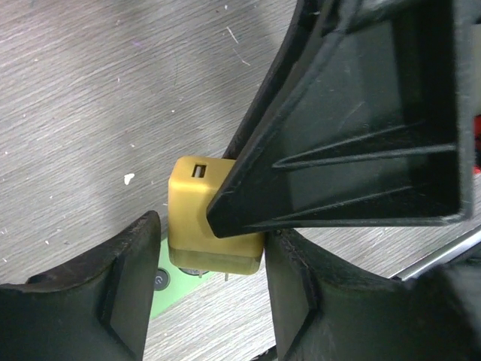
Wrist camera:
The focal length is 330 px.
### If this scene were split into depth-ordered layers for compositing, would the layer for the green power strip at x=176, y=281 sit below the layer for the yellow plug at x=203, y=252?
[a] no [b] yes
[b] yes

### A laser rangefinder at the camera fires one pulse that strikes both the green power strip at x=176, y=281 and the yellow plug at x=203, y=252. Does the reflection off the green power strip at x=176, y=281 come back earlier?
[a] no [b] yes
[a] no

